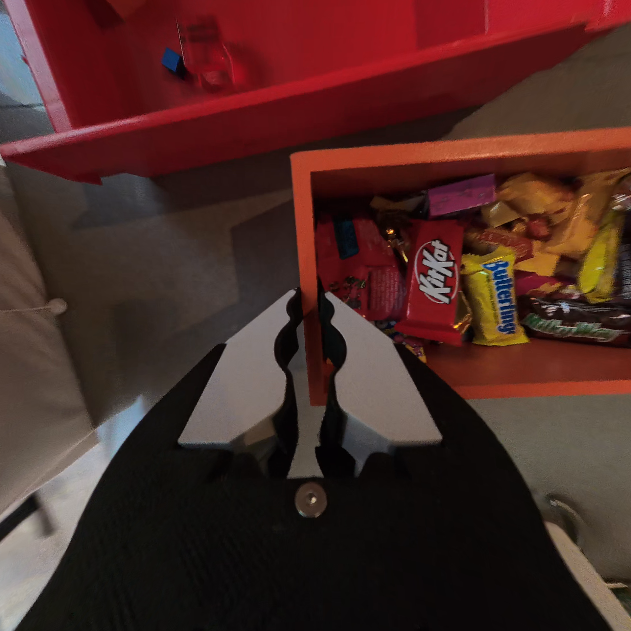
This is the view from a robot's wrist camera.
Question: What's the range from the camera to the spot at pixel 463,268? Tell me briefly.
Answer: Looks like 17.1 centimeters.

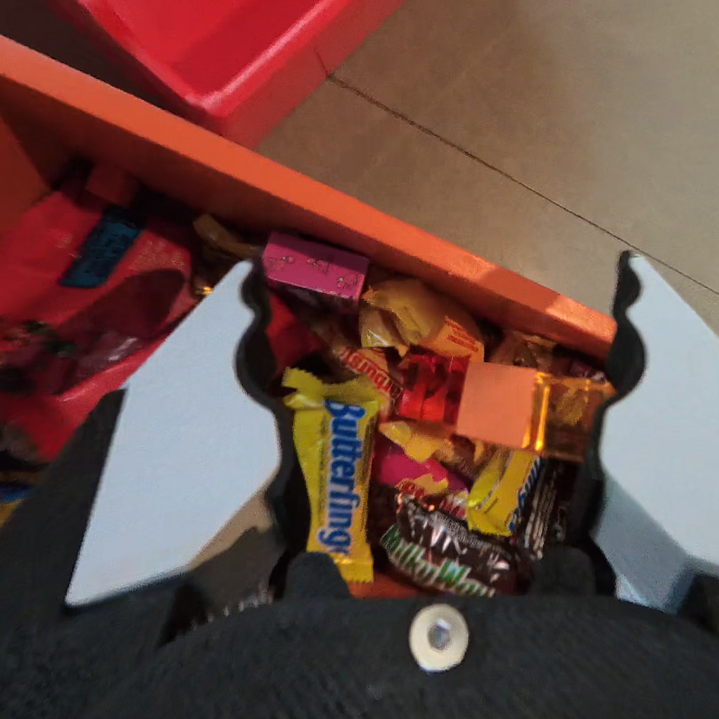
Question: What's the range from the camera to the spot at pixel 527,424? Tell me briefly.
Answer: Looks like 16.2 centimeters.

